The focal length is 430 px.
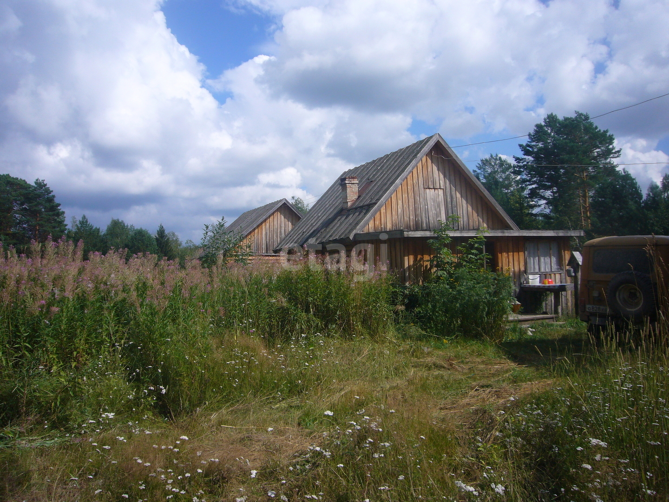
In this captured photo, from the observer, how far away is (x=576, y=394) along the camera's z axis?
4.09 metres

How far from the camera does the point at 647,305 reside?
22.1ft

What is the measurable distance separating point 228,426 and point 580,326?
978 cm

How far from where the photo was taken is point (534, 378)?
5801 mm

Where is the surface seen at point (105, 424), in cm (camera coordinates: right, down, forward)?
(-224, 170, 416)

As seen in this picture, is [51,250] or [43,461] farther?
[51,250]

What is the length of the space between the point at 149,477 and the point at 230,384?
1.87 meters

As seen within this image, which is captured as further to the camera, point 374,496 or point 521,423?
point 521,423

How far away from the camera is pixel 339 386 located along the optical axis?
17.6 feet

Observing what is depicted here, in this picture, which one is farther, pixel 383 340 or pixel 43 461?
pixel 383 340

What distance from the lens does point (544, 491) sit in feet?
9.73

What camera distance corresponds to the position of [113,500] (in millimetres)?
3053

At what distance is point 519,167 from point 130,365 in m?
38.1

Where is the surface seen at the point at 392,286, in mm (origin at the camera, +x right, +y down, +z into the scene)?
(1337, 815, 9758)

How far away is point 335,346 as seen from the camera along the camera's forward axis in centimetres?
679

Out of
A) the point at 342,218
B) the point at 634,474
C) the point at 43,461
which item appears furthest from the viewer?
the point at 342,218

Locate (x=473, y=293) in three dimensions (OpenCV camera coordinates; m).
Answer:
(2.74, 0.83, 8.41)

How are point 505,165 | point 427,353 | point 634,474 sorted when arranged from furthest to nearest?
1. point 505,165
2. point 427,353
3. point 634,474

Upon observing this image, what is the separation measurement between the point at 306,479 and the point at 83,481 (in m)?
1.68

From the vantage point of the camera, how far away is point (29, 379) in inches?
168

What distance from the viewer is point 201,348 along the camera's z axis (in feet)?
16.7

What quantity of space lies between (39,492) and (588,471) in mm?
3865

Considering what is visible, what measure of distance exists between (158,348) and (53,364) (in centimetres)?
102
